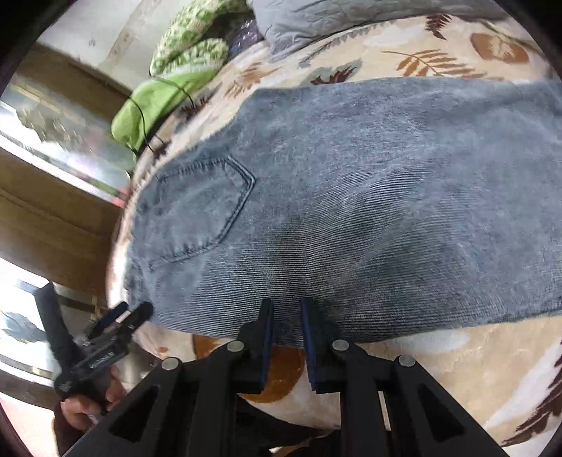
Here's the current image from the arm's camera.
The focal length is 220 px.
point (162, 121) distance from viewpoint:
457 mm
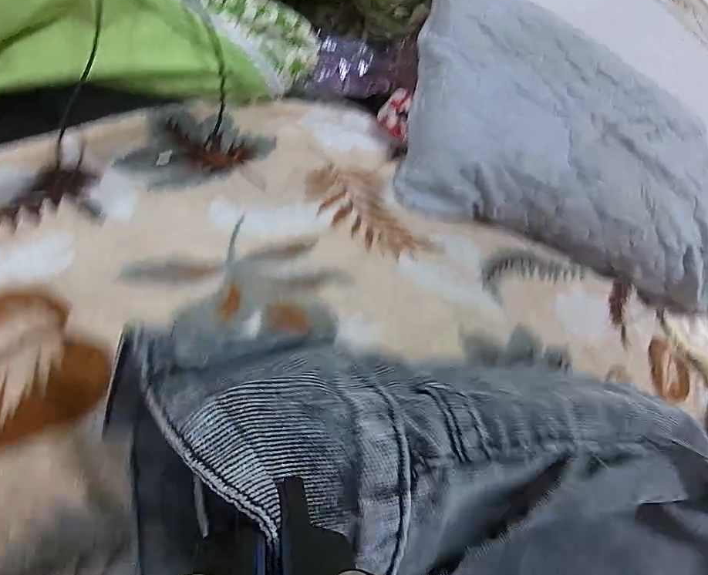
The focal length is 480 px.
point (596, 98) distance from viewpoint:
594 mm
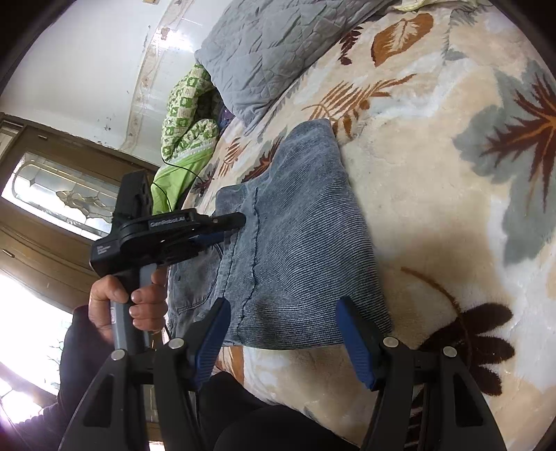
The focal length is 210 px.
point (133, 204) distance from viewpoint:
185 mm
